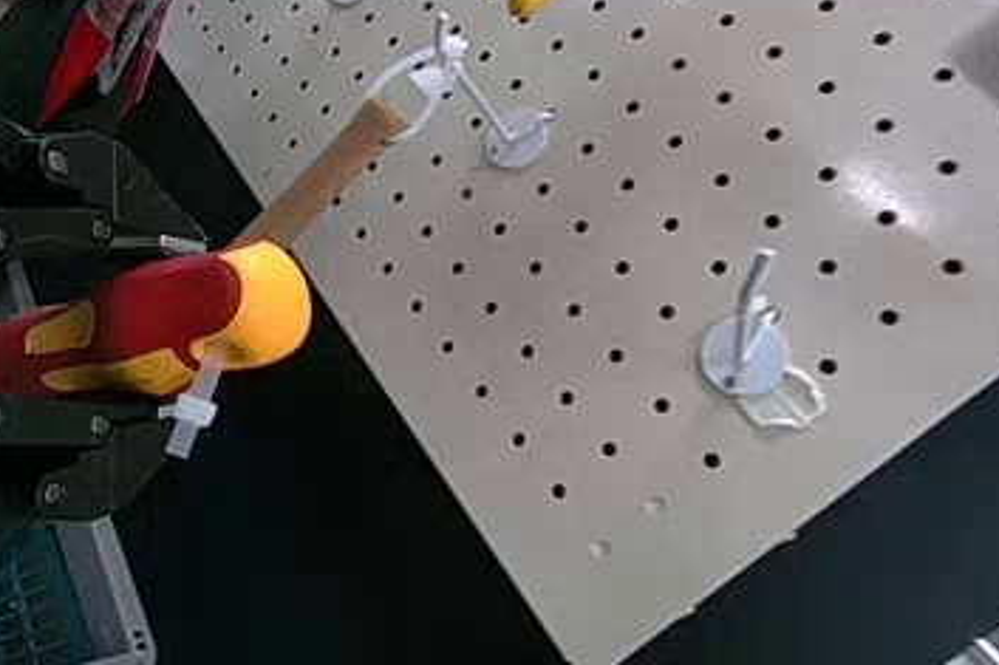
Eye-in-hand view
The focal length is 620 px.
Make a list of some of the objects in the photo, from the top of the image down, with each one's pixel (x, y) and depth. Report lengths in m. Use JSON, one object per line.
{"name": "wooden handle", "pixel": [363, 140], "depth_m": 0.241}
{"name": "white pegboard hook", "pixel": [745, 357], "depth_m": 0.248}

